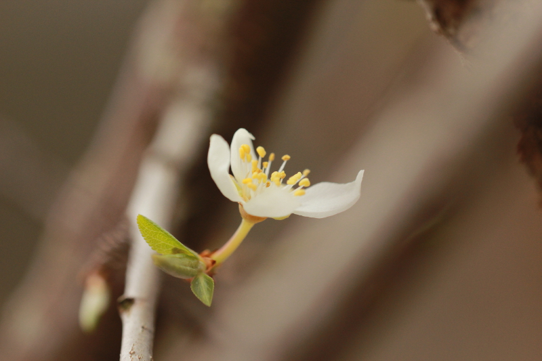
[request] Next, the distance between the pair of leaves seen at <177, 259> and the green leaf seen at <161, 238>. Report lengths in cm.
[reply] around 0.3 cm
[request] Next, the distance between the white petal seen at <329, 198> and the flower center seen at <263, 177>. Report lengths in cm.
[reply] around 1.0 cm
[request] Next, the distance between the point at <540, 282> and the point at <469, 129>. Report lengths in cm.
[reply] around 4.4 cm
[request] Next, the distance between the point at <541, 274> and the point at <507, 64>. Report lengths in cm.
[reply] around 4.9 cm
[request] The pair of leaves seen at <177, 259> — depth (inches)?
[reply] around 1.8 in
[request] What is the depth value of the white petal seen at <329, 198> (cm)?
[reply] around 5.3 cm
